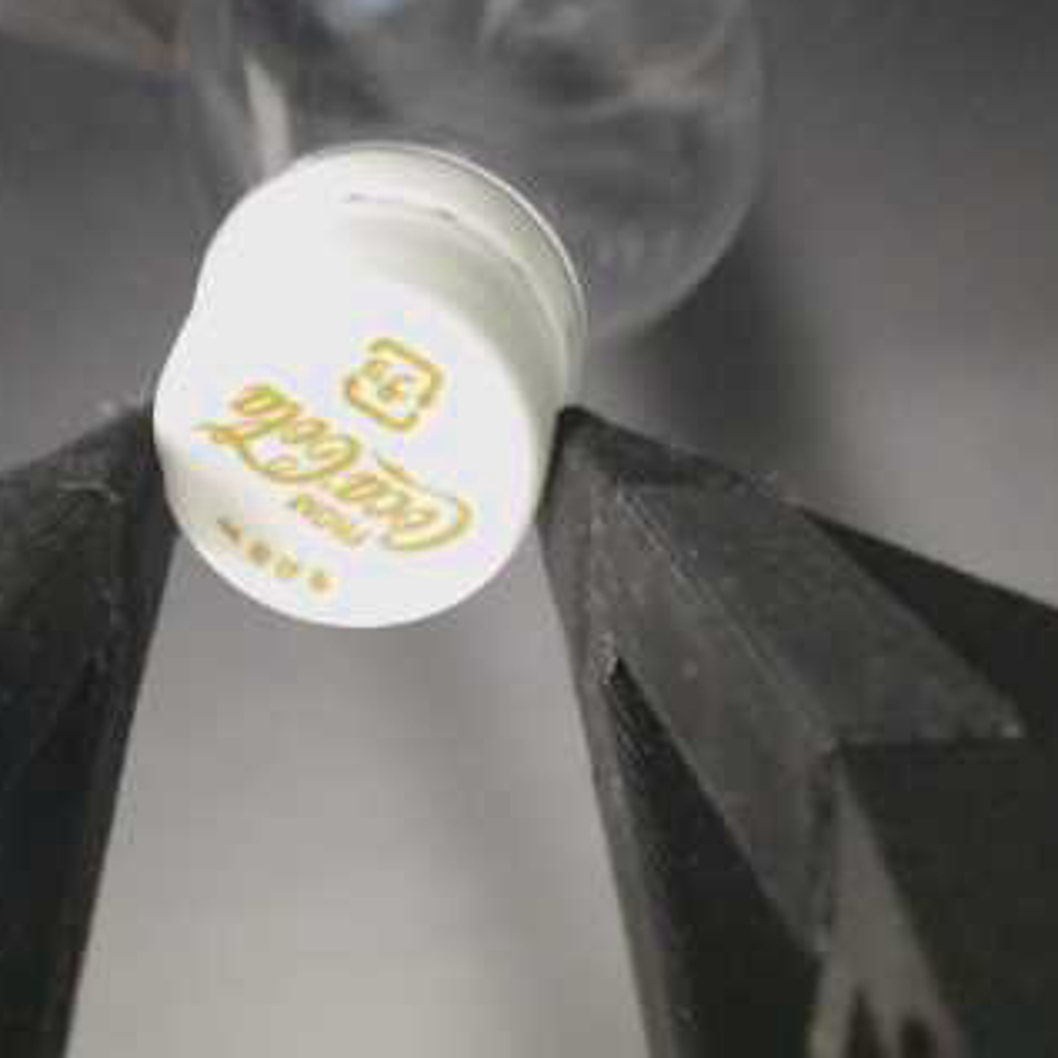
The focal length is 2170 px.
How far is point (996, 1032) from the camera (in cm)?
7.7
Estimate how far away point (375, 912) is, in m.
0.41
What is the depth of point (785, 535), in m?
0.12
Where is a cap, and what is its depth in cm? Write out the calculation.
Pixel: (362, 438)
Edges: (301, 618), (429, 147)
Size in the image = √((429 - 301)² + (618 - 147)²) = 488 px
Physical size ≈ 3.6 cm
Depth = focal length · physical size / size in the image = 2170 · 3.6 / 488 = 16.0 cm
